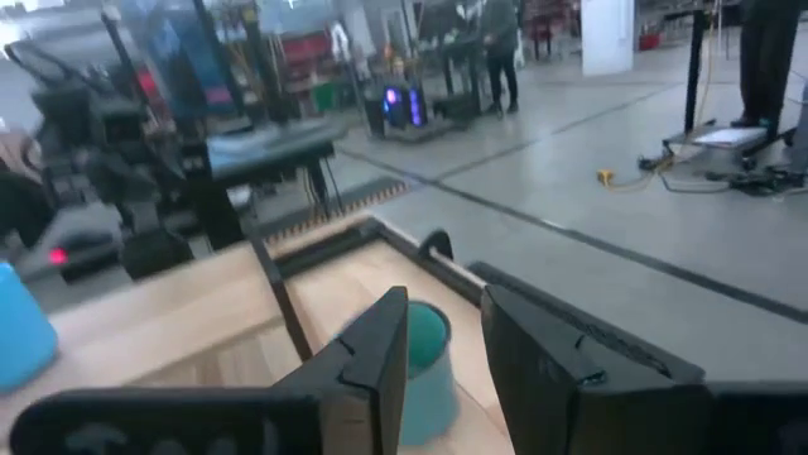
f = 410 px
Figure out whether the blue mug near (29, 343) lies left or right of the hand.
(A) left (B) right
A

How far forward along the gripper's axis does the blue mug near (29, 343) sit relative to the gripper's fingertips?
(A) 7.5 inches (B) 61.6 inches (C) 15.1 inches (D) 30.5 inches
A

